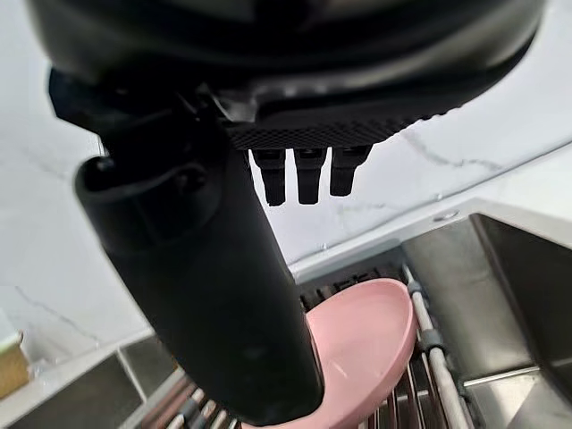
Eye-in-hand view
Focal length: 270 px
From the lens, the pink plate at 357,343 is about 0.225 m away.
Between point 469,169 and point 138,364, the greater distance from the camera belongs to point 138,364.
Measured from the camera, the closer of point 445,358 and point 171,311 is point 171,311.
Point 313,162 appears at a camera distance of 0.121 m.
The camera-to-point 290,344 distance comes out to 0.077 m.
